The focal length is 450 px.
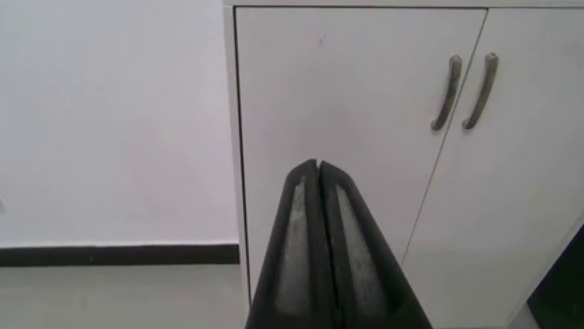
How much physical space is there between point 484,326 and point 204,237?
0.701 meters

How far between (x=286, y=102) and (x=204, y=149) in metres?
0.474

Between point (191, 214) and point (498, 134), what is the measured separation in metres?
0.741

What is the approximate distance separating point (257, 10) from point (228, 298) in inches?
33.90

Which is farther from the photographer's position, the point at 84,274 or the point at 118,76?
the point at 84,274

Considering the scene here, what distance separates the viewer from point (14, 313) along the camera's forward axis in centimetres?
109.4

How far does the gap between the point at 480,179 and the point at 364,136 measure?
0.673 feet

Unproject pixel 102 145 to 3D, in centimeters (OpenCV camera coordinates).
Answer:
(-40.8, -4.1, 95.9)

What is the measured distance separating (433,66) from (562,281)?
79.6 cm

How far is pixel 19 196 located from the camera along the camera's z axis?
1039mm

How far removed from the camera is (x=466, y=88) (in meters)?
0.562

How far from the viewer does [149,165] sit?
1.001 meters

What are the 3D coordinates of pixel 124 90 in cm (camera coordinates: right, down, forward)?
(-32.7, -14.4, 87.9)

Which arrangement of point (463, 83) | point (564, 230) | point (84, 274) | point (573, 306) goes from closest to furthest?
1. point (463, 83)
2. point (564, 230)
3. point (573, 306)
4. point (84, 274)

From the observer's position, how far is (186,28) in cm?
80.8

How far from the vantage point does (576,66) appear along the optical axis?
555 mm

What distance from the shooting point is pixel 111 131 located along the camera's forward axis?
94.0 centimetres

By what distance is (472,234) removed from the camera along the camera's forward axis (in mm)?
751

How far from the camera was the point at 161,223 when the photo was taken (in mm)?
1124

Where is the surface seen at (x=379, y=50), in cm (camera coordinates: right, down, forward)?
(9.7, -12.7, 51.6)

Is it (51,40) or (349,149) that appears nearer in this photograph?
(349,149)

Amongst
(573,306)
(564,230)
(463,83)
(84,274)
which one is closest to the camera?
(463,83)

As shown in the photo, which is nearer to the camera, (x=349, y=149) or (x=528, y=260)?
(x=349, y=149)
